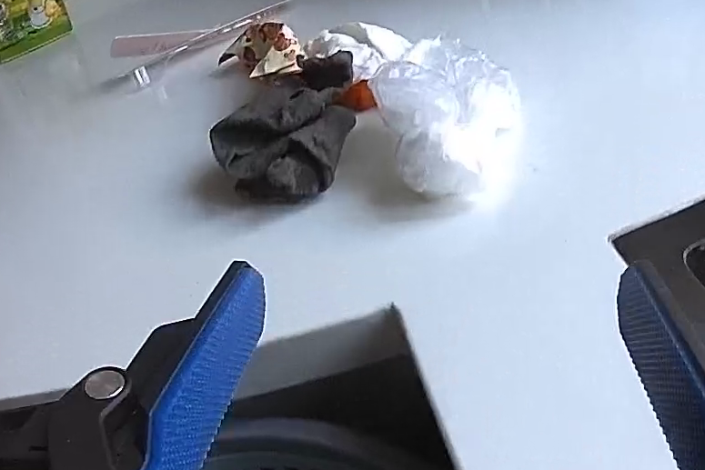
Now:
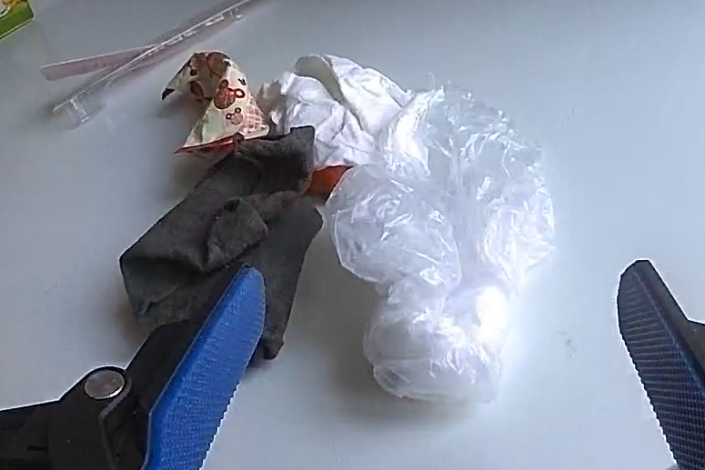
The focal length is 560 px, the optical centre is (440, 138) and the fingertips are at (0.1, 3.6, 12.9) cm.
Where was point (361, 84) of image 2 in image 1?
[381, 34]
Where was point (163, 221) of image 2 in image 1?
[244, 107]
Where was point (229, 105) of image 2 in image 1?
[286, 48]
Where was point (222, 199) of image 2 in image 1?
[286, 95]
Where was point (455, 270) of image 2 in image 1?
[456, 110]
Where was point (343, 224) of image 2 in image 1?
[372, 112]
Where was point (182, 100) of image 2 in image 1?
[235, 65]
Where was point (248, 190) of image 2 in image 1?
[307, 89]
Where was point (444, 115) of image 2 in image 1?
[441, 53]
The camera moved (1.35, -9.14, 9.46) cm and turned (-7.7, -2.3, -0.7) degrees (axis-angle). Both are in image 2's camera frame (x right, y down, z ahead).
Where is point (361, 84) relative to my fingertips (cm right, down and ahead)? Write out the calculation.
In image 1: (381, 34)
Lens distortion: small
Corrected for the turn = (381, 34) rotated by (7.7, 2.3, 0.7) degrees = (404, -46)
Parallax in y = -46 - 84 = -130 px
Pixels from centre = -46 - 138 = -184 px
Depth = (focal length · move down - pixels from centre · move ahead) / parallax = (560 · (-9.14) - (-184) · 9.46) / (-130) = (-5118.4 - (-1740.64)) / (-130) = -3377.76 / (-130) = 26.0 cm
Right of the camera = (x - centre x) · depth / focal length = (361 - 440) · 26.0 / 560 = -3.7 cm
Down from the camera = (y - centre y) · depth / focal length = (84 - 138) · 26.0 / 560 = -2.5 cm
Offset = (right, down, depth) - fingertips = (-3.7, -2.5, 26.0) - (0.1, 3.6, 12.9) = (-3.8, -6.1, 13.1) cm
Between the fingers? no
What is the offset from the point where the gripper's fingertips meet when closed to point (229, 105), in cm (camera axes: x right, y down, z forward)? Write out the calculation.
In image 1: (286, 48)
Lens distortion: small
Corrected for the turn = (286, 48) rotated by (7.7, 2.3, 0.7) degrees = (307, -32)
Parallax in y = -32 - 105 = -137 px
Pixels from centre = -32 - 138 = -170 px
Depth = (focal length · move down - pixels from centre · move ahead) / parallax = (560 · (-9.14) - (-170) · 9.46) / (-137) = (-5118.4 - (-1608.2)) / (-137) = -3510.2 / (-137) = 25.6 cm
Right of the camera ≈ -10.2 cm
Down from the camera ≈ -1.6 cm
Offset = (right, down, depth) - fingertips = (-10.2, -1.6, 25.6) - (0.1, 3.6, 12.9) = (-10.3, -5.2, 12.7) cm
Between the fingers? no
